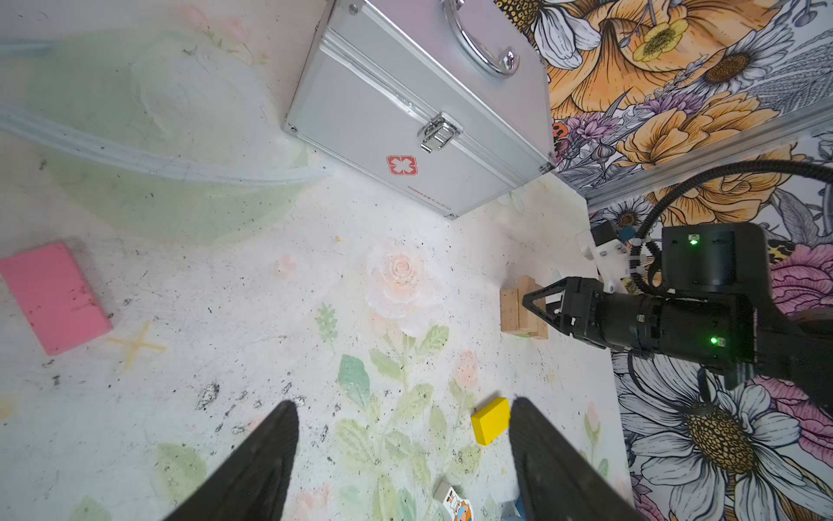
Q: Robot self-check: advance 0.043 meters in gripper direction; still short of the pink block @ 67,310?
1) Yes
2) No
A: 1
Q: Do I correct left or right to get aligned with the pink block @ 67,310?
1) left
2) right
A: 1
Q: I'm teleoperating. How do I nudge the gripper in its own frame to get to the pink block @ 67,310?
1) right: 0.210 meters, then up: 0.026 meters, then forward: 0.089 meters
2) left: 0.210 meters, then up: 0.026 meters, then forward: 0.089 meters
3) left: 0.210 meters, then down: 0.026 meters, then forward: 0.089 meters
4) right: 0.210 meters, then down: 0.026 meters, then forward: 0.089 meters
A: 3
